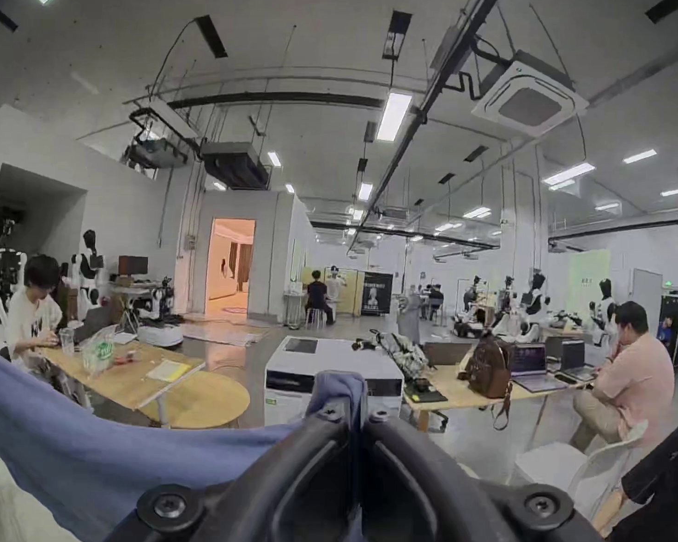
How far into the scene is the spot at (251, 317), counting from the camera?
About 5887 mm.
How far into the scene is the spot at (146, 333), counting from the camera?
About 2951 mm.
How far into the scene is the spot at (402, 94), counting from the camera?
About 2598 mm.
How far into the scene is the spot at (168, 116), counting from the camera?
About 2976 mm.
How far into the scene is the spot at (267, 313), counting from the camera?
About 5928 mm.
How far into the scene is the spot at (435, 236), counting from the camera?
About 7415 mm.
